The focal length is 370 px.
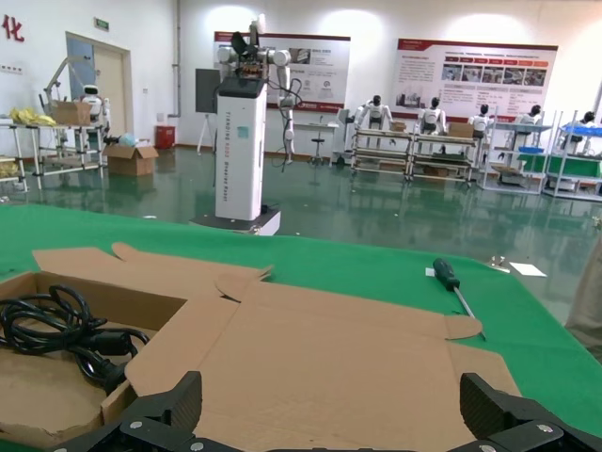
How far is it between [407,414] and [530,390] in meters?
0.188

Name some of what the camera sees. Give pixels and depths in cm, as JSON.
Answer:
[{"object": "lid", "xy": [348, 349], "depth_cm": 40.6}]

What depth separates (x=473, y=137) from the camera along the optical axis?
5712mm

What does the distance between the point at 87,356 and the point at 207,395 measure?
0.145 m

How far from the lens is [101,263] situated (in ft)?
1.940

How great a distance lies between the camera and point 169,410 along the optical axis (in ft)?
0.400

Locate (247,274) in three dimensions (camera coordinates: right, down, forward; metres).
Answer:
(-0.094, 0.079, 0.632)

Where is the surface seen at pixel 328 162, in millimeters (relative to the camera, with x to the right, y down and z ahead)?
(458, -1172, 6588)

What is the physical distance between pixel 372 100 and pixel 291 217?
10.472 ft

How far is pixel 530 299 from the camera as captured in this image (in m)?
0.617

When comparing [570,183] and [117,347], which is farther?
[570,183]

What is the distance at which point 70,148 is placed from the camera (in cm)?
483.7

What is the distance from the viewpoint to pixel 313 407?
1.039ft

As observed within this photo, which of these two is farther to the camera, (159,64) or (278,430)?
(159,64)

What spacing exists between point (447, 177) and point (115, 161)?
507.2cm

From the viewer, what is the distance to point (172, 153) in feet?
22.405

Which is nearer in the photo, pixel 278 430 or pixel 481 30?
pixel 278 430

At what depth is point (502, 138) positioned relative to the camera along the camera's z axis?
5.825 meters
